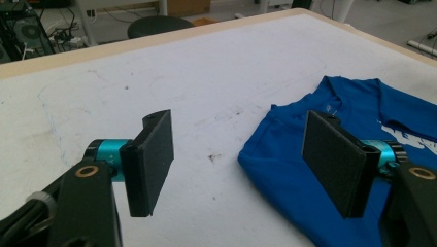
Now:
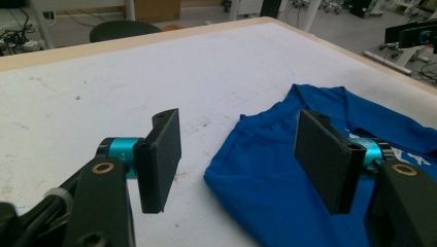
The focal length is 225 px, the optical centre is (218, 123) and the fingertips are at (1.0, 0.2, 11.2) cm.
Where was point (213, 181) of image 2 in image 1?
[246, 163]
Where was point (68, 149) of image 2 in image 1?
[121, 131]
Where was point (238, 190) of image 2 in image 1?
[269, 172]
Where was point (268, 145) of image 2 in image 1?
[298, 133]
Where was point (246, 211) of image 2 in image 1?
[276, 190]
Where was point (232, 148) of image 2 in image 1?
[264, 135]
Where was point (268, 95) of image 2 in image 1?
[299, 86]
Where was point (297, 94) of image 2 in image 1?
[328, 86]
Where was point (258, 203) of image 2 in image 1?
[286, 184]
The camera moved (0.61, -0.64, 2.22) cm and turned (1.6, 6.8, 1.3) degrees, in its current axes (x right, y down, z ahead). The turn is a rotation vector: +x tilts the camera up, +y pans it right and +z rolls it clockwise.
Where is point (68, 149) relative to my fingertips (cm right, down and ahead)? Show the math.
Same point in image 1: (121, 131)
Lens distortion: small
With the camera's turn undone = (121, 131) rotated by (-1.6, -6.8, -1.3) degrees = (88, 141)
Parallax in x = 88 - 68 = 20 px
Pixels from centre = 88 - 218 = -130 px
Depth = (focal length * move right - pixels from centre * move ahead) / parallax = (225 * 0.61 - (-130) * 2.22) / 20 = (137.25 - (-288.6)) / 20 = 425.85 / 20 = 21.3 cm
Right of the camera ~ -14.4 cm
Down from the camera ~ 2.5 cm
From the fingertips = (right, down, depth) - fingertips = (-14.4, 2.5, 21.3) - (1.0, 0.2, 11.2) = (-15.4, 2.3, 10.1) cm
Would the fingertips close on that exact spot? no
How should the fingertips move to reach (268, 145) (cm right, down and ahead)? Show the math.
Same point in image 1: (298, 133)
Lens distortion: small
With the camera's turn undone = (298, 133) rotated by (-1.6, -6.8, -1.3) degrees = (269, 137)
Parallax in y = 137 - 145 = -8 px, too small to triangulate
Estimated depth ~ 24.5 cm
Right of the camera = (x - centre x) * depth / focal length = (268 - 218) * 24.5 / 225 = 5.4 cm
Down from the camera = (y - centre y) * depth / focal length = (145 - 123) * 24.5 / 225 = 2.4 cm
From the fingertips = (right, down, depth) - fingertips = (5.4, 2.4, 24.5) - (1.0, 0.2, 11.2) = (4.4, 2.2, 13.3) cm
Would the fingertips close on that exact spot? no
